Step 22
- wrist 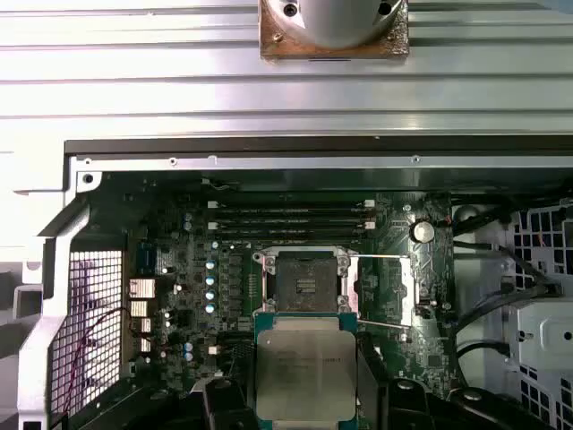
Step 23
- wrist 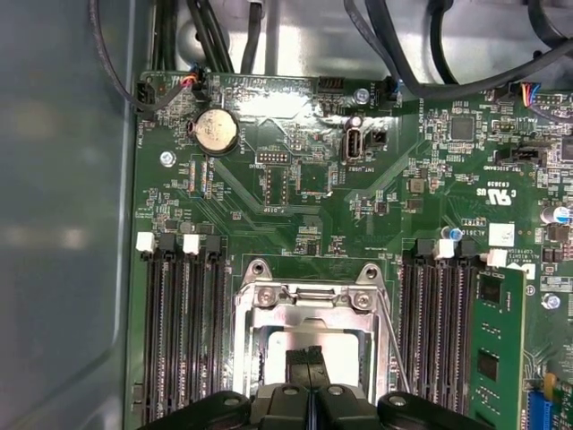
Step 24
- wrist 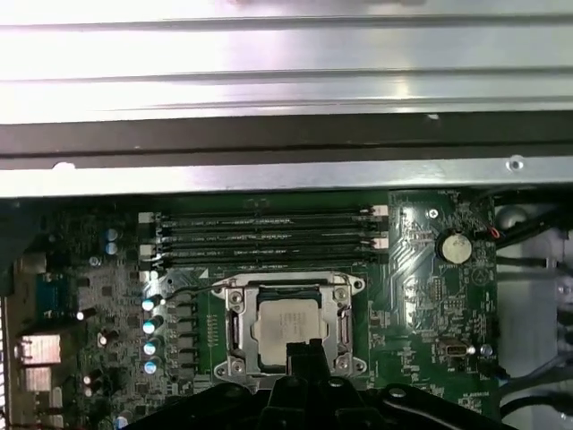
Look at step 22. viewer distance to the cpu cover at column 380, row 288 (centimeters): 34.2
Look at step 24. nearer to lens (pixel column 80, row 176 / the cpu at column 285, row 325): pixel column 80, row 176
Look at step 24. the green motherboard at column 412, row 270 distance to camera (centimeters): 24.0
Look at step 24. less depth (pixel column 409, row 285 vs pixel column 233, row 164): pixel column 233, row 164
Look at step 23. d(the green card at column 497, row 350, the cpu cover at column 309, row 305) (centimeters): 8.5
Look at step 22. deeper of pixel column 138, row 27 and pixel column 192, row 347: pixel column 138, row 27
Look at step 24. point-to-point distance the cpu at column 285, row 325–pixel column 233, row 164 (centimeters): 16.5
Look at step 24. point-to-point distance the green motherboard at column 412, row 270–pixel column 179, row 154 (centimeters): 19.6
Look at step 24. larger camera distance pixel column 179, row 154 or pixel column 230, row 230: pixel column 230, row 230
